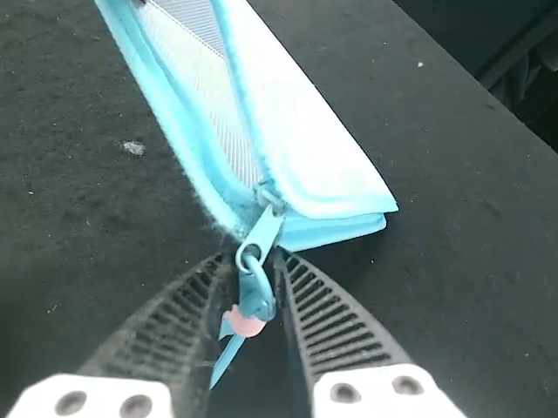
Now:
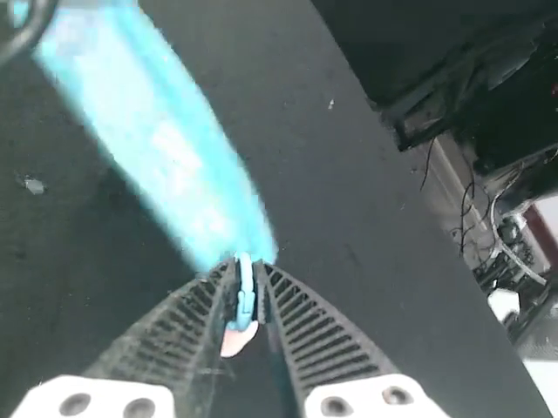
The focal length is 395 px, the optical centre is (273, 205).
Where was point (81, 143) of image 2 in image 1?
hidden
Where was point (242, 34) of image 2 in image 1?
[317, 13]
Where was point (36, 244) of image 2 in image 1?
[139, 205]
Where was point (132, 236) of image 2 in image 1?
hidden
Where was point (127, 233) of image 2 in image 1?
hidden
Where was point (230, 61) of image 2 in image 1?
[310, 35]
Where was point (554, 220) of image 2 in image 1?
out of view
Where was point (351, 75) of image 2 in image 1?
[434, 42]
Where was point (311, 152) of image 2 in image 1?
[413, 112]
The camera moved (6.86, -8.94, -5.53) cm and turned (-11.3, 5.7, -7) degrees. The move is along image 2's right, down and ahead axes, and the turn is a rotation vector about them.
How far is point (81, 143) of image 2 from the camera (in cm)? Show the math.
Match in image 1: hidden, so can't triangulate
Estimated depth: about 32.7 cm
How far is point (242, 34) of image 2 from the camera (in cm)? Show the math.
Match in image 1: (317, 13)
Lens distortion: small
Without the rotation = (317, 13) rotated by (11.3, -5.7, 7) degrees = (311, -87)
Parallax in y = -87 - 34 = -121 px
Pixels from centre = -87 - 205 = -292 px
Depth = (focal length * move down - pixels from centre * move ahead) / parallax = (395 * (-8.94) - (-292) * (-5.53)) / (-121) = (-3531.3 - 1614.76) / (-121) = -5146.06 / (-121) = 42.5 cm
